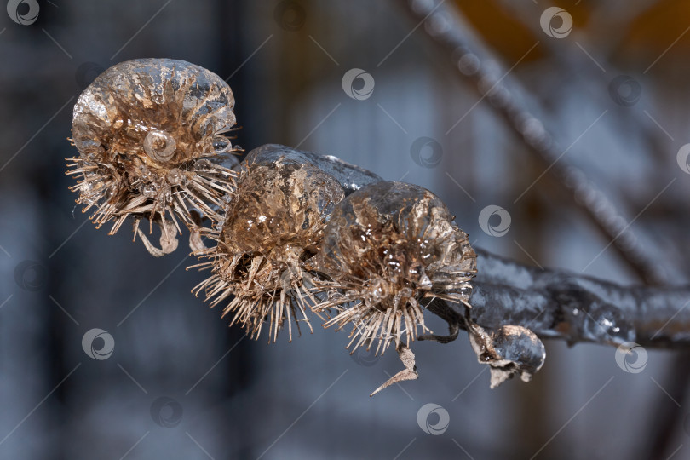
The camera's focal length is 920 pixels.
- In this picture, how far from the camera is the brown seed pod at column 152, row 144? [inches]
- Roughly 5.1 inches.
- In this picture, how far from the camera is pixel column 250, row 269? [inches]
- Roughly 5.2 inches.
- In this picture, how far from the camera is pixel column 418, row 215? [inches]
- Roughly 4.9 inches.
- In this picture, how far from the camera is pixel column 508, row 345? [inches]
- Roughly 5.8 inches.
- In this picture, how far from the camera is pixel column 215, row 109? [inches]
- Roughly 5.3 inches.
